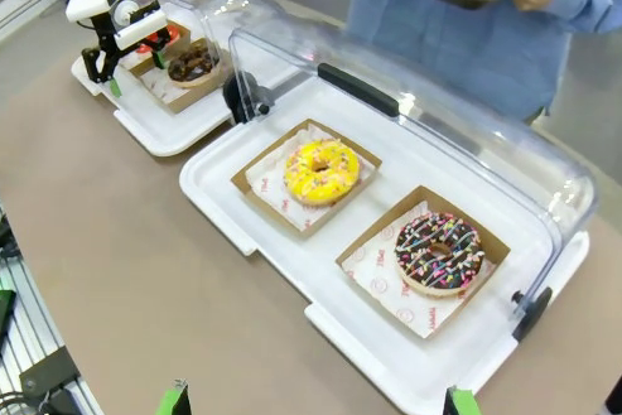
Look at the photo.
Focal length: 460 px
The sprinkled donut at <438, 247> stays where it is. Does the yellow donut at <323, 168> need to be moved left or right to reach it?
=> Right
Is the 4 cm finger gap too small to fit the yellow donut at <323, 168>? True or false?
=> True
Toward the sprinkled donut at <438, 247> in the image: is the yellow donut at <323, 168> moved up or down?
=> Down
